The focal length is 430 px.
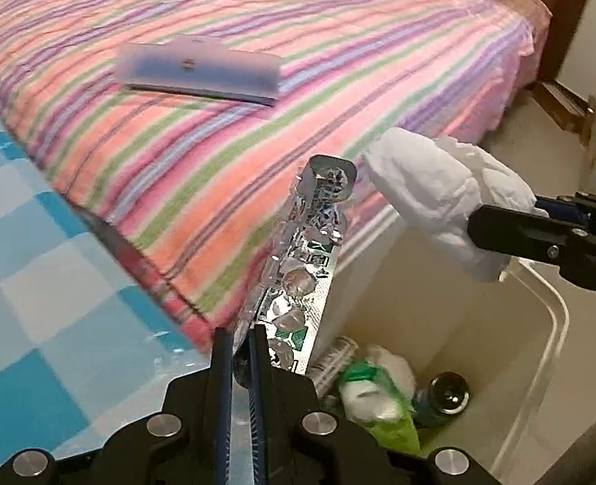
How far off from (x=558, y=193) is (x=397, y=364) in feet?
3.91

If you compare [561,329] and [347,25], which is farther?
[347,25]

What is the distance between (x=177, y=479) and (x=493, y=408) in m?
0.28

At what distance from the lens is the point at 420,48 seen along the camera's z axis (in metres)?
0.58

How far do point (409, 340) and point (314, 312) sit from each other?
10.95 inches

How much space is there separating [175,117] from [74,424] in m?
0.26

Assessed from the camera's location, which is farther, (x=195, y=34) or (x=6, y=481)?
(x=195, y=34)

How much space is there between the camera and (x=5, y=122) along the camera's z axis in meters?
0.38

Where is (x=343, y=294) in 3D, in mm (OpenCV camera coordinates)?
(36, 39, 324)

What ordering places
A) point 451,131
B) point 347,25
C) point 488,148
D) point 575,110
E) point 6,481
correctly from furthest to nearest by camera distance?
point 575,110 > point 488,148 > point 451,131 > point 347,25 > point 6,481

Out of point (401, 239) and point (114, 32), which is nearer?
point (401, 239)

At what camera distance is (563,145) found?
1.49 m

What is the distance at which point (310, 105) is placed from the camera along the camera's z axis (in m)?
0.39

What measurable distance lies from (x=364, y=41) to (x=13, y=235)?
49.8 cm

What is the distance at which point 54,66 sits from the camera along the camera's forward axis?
0.39 meters

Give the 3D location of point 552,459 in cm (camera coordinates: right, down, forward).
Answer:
(52.4, 42.1, 65.5)

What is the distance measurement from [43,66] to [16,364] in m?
0.37

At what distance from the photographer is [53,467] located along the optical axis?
0.192ft

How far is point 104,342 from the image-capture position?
208mm

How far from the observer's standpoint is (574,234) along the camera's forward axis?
134 millimetres

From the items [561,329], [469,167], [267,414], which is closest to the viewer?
[267,414]

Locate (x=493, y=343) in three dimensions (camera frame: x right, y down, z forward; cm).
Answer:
(16.7, 8.4, 32.7)

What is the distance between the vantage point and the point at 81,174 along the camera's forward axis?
320 mm
